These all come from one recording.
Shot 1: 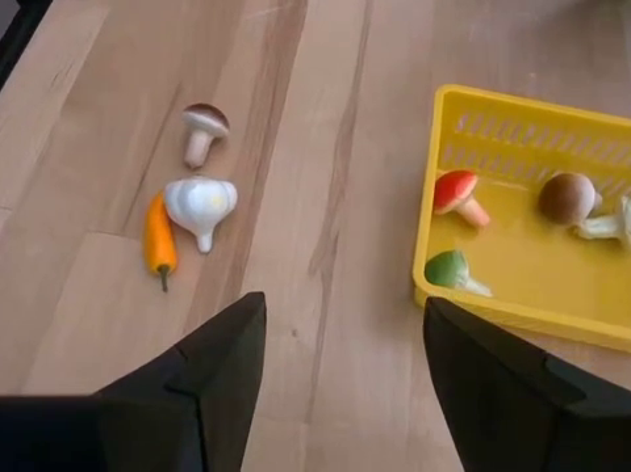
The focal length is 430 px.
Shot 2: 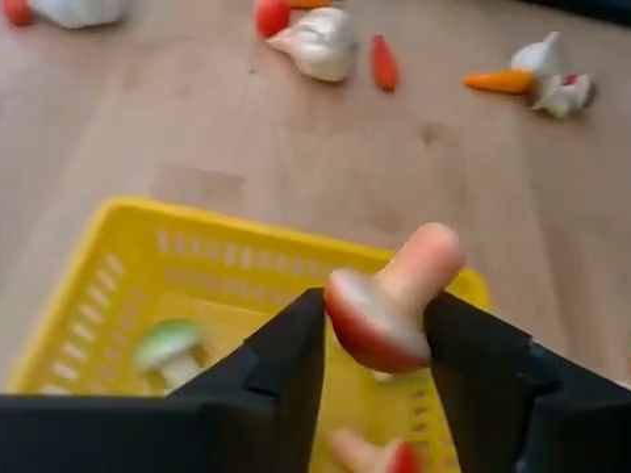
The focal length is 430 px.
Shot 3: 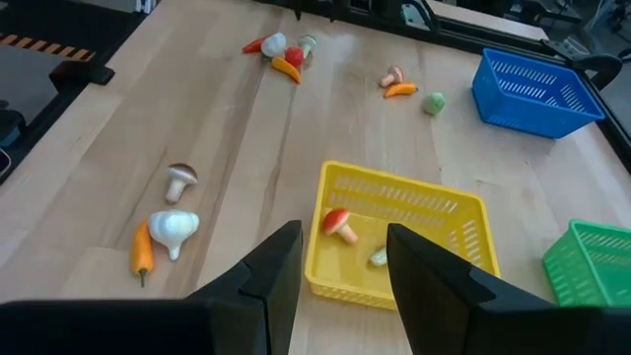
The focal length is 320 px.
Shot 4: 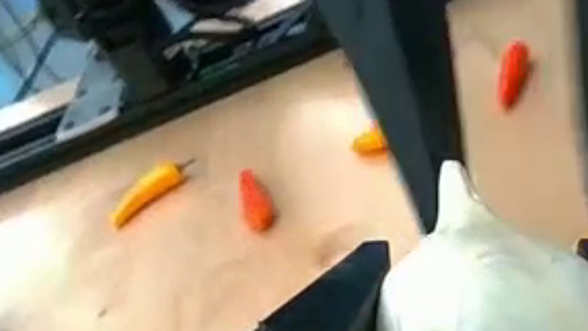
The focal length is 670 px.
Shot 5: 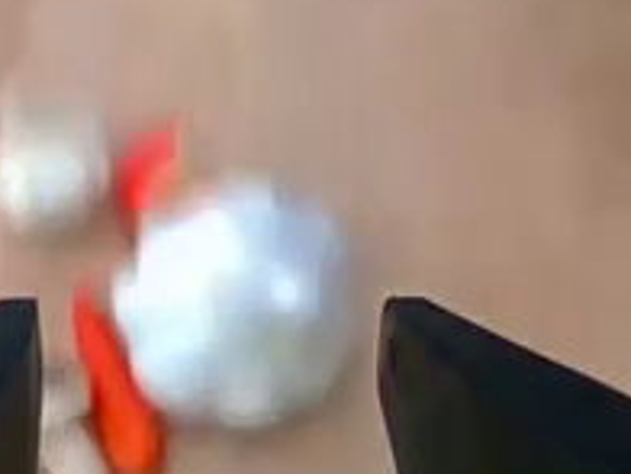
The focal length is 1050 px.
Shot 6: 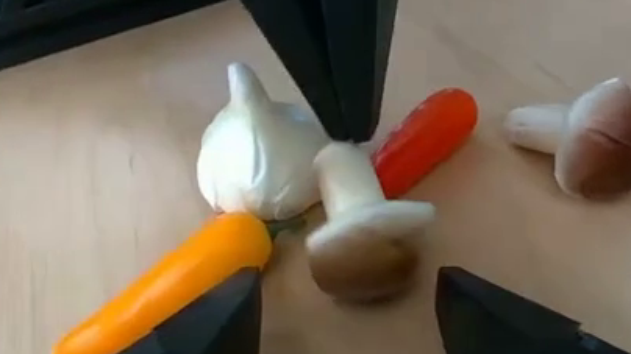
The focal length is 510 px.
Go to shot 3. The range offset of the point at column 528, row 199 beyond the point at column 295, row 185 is 5.1cm.
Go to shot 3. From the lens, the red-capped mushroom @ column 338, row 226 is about 28.4cm away.
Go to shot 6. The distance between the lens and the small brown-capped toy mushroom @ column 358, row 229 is 10.1cm.
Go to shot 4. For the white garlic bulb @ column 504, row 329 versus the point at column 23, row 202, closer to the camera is the white garlic bulb @ column 504, row 329.
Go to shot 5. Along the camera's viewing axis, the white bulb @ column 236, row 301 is 24.9cm out.
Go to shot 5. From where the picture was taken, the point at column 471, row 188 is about 30.4cm away.
